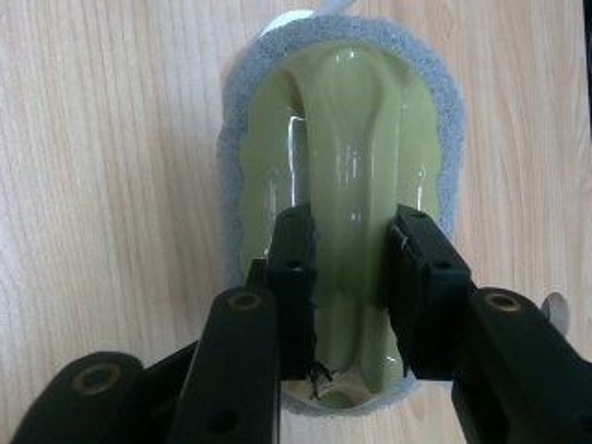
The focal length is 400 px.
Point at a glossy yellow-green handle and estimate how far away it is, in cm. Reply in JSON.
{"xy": [341, 152], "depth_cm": 9.3}
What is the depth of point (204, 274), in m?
0.192
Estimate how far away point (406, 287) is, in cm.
8.5
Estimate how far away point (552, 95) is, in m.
0.346
